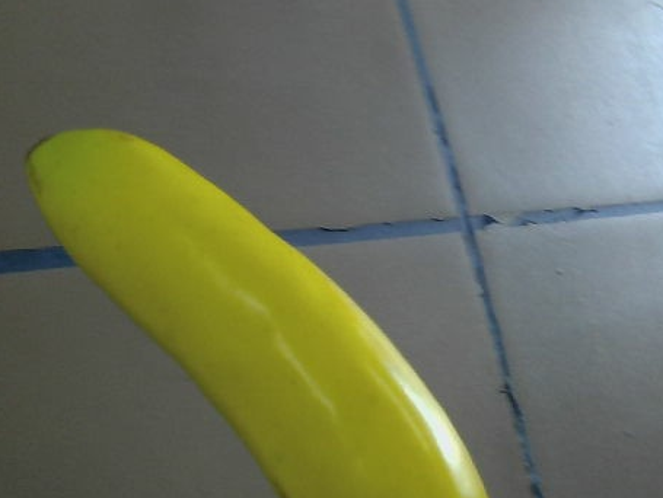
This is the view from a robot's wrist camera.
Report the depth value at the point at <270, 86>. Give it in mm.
395 mm or so.
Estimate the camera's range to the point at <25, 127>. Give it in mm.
It's about 318 mm away.
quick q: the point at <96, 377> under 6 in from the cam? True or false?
false
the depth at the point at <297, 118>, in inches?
Its depth is about 15.7 in.
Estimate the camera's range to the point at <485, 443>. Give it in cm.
It's 40.8 cm away.
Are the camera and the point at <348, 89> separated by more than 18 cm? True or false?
true
